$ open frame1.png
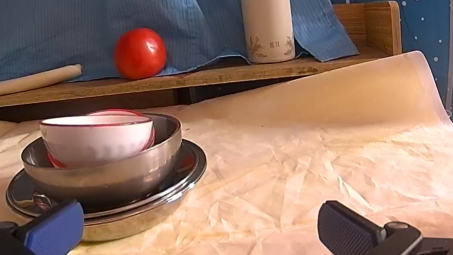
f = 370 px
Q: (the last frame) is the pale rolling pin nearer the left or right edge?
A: Left
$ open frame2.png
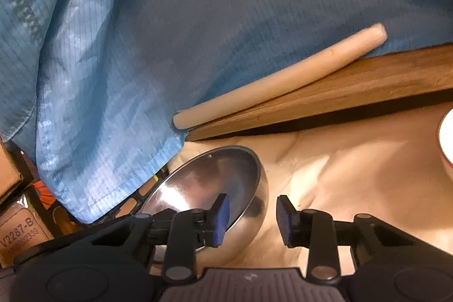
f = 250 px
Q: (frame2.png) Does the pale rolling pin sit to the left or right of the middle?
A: Right
